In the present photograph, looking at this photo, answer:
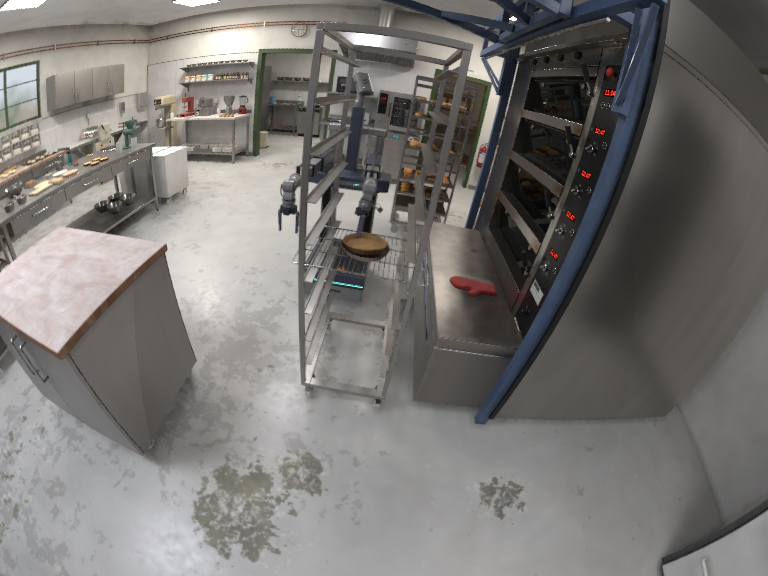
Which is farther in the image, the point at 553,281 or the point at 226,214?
the point at 226,214

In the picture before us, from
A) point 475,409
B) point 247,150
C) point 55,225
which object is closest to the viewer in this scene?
point 475,409

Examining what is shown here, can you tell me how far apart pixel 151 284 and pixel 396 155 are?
4509mm

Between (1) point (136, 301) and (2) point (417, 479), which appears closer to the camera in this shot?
(1) point (136, 301)

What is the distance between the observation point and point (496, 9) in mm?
2956

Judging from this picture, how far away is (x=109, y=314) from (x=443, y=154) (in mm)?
1334

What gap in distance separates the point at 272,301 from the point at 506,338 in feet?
5.602

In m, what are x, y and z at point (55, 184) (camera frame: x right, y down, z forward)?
(-2.963, -0.934, 1.661)

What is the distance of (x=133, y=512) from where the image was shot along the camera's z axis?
91.8 centimetres

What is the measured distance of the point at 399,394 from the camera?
1.866 metres

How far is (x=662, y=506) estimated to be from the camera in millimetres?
1191

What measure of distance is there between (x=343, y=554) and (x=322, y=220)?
4.920 ft

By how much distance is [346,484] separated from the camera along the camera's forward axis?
135.3cm

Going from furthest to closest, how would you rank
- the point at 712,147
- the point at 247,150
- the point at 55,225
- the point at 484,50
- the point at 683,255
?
the point at 247,150 → the point at 55,225 → the point at 484,50 → the point at 683,255 → the point at 712,147

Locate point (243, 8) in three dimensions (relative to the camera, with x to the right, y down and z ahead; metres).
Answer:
(-2.646, -5.264, 3.945)

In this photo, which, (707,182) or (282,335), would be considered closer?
(707,182)

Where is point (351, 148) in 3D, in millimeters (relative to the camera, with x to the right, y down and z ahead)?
(-227, -972, 2072)

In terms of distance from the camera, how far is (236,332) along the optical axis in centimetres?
203.7

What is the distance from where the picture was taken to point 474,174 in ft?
18.668

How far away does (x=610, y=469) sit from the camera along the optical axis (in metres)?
1.483

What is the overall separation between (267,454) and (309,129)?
148.4 cm

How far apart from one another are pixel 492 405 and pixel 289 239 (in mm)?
2495

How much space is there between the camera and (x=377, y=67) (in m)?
4.673
